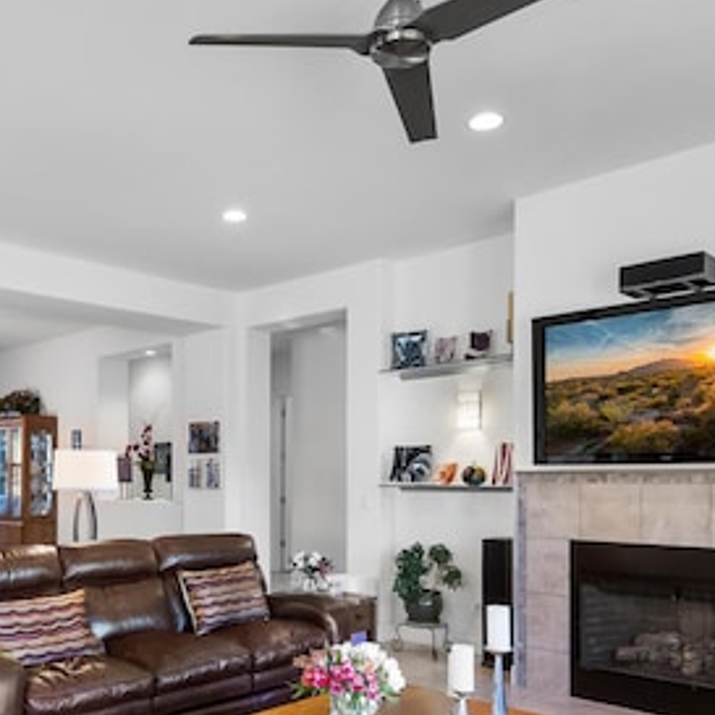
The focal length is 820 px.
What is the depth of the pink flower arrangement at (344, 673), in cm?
250.2
